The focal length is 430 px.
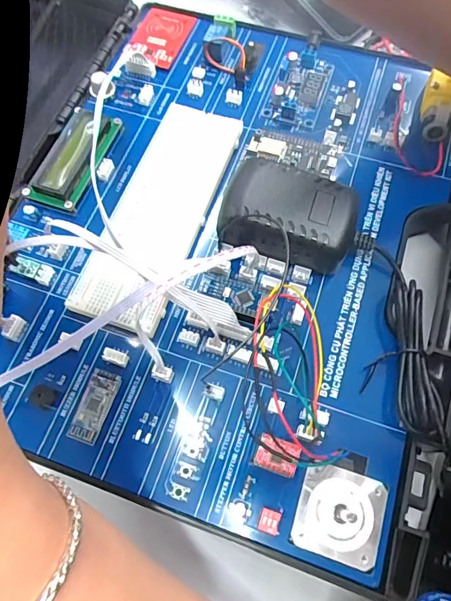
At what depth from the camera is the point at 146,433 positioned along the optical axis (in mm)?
233

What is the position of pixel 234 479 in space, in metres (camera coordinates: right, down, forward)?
(0.005, 0.093, 0.224)

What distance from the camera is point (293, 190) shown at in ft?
0.811

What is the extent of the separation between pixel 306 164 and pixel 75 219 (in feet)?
0.507

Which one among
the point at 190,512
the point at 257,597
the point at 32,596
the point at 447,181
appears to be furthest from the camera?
the point at 447,181

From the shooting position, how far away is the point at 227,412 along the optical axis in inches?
9.29

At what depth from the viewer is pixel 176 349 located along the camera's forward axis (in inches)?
9.82

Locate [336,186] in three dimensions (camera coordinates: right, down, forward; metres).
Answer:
(0.065, -0.066, 0.251)

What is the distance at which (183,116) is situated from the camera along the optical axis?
0.306 metres

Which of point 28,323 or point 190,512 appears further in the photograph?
point 28,323

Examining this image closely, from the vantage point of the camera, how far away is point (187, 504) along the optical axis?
0.712 ft

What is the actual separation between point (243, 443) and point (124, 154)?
0.207 meters

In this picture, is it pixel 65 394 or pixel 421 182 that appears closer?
pixel 65 394

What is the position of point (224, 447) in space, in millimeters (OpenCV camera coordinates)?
(-1, 78, 230)

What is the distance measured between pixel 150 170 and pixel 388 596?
0.902 ft

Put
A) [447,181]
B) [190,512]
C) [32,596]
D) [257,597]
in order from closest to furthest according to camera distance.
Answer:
[32,596]
[190,512]
[257,597]
[447,181]

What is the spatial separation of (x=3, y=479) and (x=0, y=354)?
164 mm

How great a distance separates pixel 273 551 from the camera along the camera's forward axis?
21.1 centimetres

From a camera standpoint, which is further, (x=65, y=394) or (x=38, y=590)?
(x=65, y=394)

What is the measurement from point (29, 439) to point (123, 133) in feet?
0.686

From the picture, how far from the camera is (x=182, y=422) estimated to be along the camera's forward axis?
0.770 ft

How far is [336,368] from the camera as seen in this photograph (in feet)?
0.804

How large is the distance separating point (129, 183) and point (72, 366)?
0.409 feet
